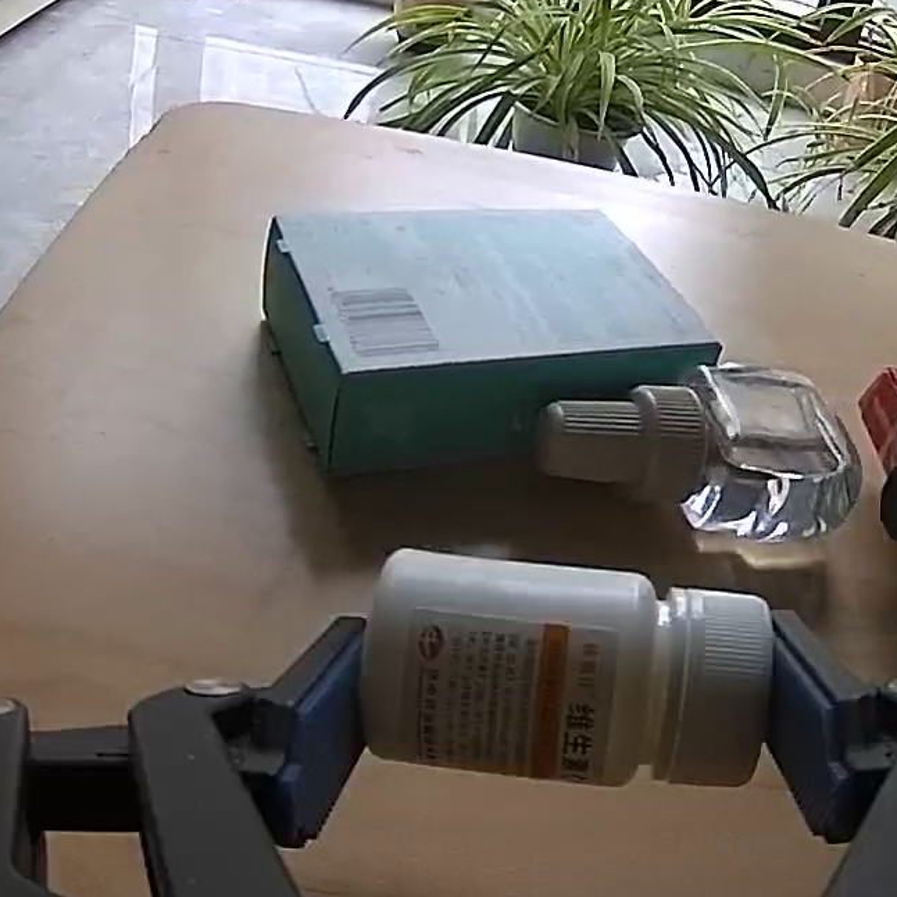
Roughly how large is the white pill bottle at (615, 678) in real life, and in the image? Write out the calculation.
True span: about 5.2 cm
Opposite edges: (363, 651), (767, 695)
Span in the image = sqrt((767 - 363)^2 + (695 - 651)^2) = 406 px
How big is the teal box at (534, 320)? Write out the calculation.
True span: about 10.4 cm
Opposite edges: (276, 349), (687, 304)
Span in the image = sqrt((687 - 276)^2 + (349 - 304)^2) = 413 px
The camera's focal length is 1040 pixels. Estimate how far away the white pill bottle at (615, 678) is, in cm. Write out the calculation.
Distance = focal length * true span / span in the image = 1040 * 5.2 / 406 = 13.3 cm
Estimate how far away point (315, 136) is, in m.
0.368
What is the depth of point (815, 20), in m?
1.711
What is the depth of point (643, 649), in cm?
13.0
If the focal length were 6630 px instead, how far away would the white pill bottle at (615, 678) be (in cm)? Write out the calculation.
Distance = focal length * true span / span in the image = 6630 * 5.2 / 406 = 84.9 cm
